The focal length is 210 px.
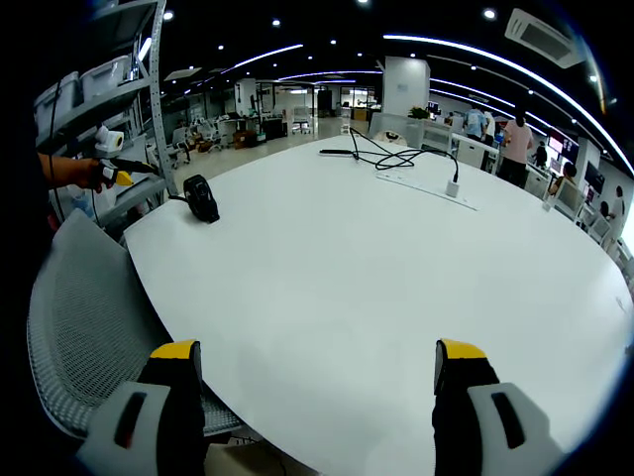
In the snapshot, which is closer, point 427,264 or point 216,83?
point 427,264

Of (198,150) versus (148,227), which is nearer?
(148,227)

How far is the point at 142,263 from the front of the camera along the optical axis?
289mm

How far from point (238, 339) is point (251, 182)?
45.0 cm

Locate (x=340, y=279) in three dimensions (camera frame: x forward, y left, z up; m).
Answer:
(0.271, -0.027, -0.043)

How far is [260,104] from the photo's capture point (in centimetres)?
475.5

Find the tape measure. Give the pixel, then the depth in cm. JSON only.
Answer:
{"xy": [200, 196], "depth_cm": 36.5}

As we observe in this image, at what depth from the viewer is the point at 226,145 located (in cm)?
438.4

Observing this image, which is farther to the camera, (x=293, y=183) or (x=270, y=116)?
(x=270, y=116)

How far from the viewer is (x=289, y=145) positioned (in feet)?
13.045

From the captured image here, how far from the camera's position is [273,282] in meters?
0.267

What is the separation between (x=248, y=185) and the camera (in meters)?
0.524

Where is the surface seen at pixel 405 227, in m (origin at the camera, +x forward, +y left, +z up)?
(0.364, -0.159, 0.034)

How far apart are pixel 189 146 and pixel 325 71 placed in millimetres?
4433

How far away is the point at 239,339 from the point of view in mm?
200

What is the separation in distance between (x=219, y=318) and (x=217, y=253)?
0.416 ft

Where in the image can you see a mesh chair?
(84, 328)

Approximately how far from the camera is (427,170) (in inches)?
26.01

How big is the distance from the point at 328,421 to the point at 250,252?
0.256 metres

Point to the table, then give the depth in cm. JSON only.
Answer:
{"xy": [357, 279], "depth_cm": 27.1}
